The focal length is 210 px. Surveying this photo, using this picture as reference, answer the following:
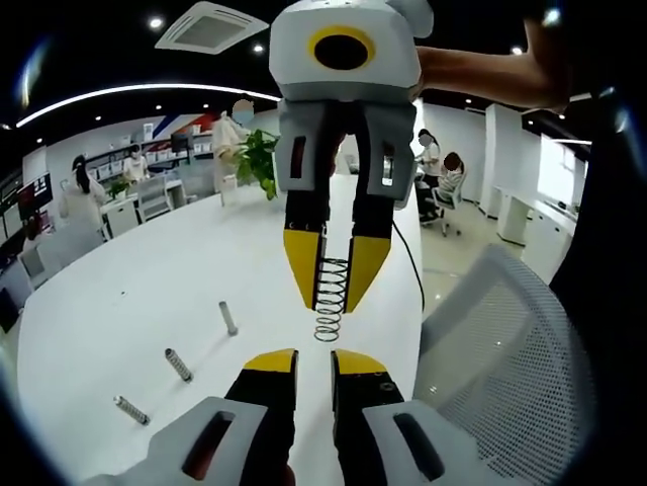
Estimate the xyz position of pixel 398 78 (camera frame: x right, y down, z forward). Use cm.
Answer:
(4.0, -8.7, 7.5)

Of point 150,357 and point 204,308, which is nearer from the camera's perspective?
point 150,357

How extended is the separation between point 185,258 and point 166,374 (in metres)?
0.359

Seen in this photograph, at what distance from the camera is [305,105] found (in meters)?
0.107

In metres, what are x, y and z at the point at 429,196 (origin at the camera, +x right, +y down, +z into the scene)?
(1.748, -0.883, 2.981)

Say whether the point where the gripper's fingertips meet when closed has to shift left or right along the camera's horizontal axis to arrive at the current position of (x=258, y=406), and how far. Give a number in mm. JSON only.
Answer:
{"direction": "left", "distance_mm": 23}

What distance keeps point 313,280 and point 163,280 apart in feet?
1.497

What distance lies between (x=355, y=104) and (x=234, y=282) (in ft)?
1.262

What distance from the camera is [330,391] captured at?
21.0 cm

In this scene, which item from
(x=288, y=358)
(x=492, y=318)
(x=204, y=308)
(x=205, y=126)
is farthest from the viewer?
(x=205, y=126)

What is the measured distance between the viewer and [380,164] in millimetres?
107

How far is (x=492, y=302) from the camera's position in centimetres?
19.4

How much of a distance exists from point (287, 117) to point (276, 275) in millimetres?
350

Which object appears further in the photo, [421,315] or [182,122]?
[182,122]

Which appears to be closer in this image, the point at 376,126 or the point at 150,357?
the point at 376,126

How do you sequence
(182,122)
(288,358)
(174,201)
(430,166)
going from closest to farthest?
1. (288,358)
2. (174,201)
3. (430,166)
4. (182,122)

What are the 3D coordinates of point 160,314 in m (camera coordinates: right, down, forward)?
(-0.293, 0.114, 0.305)

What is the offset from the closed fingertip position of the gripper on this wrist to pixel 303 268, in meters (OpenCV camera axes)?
(-0.012, -0.050, 0.003)

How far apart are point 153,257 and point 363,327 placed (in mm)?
604

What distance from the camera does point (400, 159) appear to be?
10.5 centimetres

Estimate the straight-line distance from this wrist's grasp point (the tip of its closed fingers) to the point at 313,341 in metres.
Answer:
0.177

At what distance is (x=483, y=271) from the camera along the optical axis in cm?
21.8

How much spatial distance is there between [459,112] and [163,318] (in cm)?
633.7

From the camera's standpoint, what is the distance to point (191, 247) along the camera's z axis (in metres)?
0.554

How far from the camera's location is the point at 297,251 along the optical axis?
0.117m

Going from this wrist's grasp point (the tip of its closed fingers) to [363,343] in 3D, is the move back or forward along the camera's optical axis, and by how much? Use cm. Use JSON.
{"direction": "forward", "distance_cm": 15.7}

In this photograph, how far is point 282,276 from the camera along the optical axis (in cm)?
42.5
